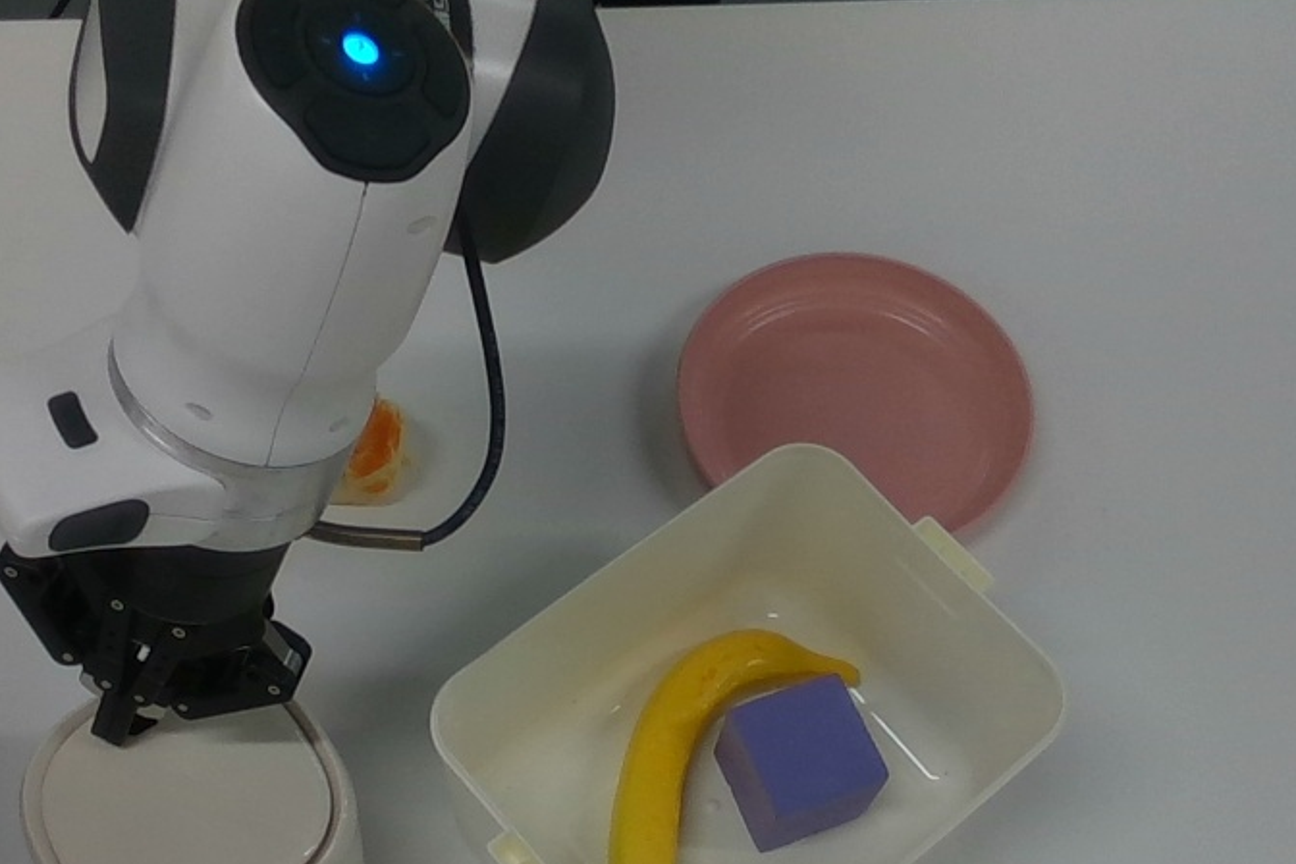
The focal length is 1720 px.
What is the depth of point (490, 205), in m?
0.583
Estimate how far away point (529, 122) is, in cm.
56.9
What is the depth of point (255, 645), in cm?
66.4
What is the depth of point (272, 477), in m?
0.551
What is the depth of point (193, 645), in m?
0.670
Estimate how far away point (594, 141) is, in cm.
58.8
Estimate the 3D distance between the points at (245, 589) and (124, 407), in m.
0.094
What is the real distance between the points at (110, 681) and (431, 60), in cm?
31.6
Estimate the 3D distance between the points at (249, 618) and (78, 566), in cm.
6.8
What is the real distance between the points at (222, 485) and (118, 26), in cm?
14.2
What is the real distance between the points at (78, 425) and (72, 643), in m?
0.161
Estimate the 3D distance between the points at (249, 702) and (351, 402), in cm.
18.1
